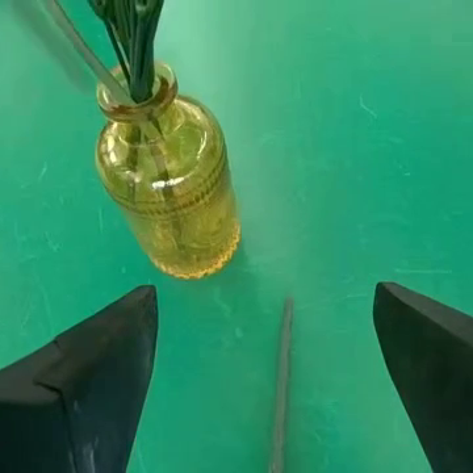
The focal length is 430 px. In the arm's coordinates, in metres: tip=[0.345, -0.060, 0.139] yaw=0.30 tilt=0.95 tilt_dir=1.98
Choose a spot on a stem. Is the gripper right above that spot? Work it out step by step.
Stem: pixel (280, 381)
Going straight down, the gripper lands at: (277, 412)
Offset right in the picture: about 0.003 m
Offset up in the picture: about 0.016 m
Picture right, in the arm's axes = (cos(yaw), sin(yaw)) = (cos(0.30), sin(0.30)) = (0.955, 0.296)
Picture up, in the arm's axes = (-sin(yaw), cos(yaw)) = (-0.296, 0.955)
Move = offset right * picture right + offset up * picture up = 0.003 * (0.955, 0.296) + 0.016 * (-0.296, 0.955) = (-0.002, 0.016) m
Goal = tip + move = (0.345, -0.060) + (-0.002, 0.016) = (0.343, -0.044) m
Length of the move = sqrt((-0.002)^2 + 0.016^2) = 0.016 m
Lined up (within 0.02 m)? 0.016 < 0.02, so yes
